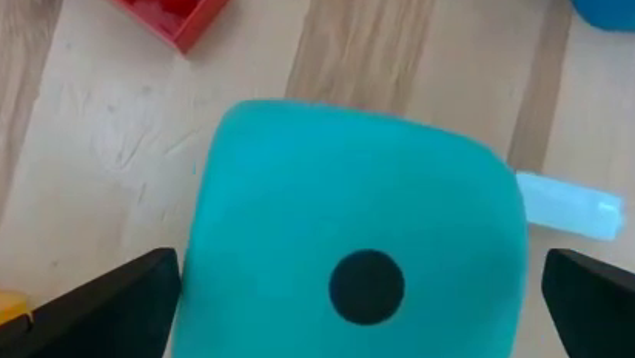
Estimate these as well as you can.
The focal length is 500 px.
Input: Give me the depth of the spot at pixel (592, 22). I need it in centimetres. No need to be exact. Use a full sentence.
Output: Measured from the camera, the spot at pixel (592, 22) is 19 cm away.
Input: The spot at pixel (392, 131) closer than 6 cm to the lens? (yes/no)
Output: No
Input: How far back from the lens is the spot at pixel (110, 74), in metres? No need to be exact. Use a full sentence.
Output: The spot at pixel (110, 74) appears at a camera distance of 0.18 m.
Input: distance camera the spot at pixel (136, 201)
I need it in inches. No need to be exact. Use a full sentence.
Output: Measured from the camera, the spot at pixel (136, 201) is 7 in away.
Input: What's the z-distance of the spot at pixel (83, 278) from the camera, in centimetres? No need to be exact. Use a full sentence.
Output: Looking through the camera, the spot at pixel (83, 278) is about 18 cm away.
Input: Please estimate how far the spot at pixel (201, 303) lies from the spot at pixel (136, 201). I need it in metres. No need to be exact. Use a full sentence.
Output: The distance from the spot at pixel (201, 303) to the spot at pixel (136, 201) is 0.09 m.
